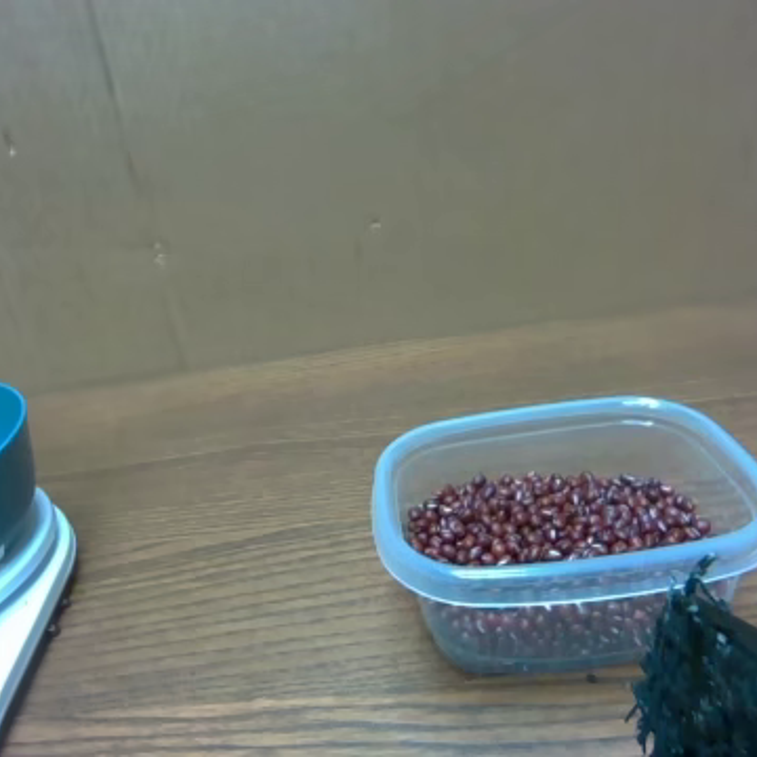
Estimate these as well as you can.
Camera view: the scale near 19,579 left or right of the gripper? left
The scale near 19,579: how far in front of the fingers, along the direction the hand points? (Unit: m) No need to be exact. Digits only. 0.20
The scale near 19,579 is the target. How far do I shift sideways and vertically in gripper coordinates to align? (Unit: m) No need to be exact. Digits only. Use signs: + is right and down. (-0.16, 0.17)
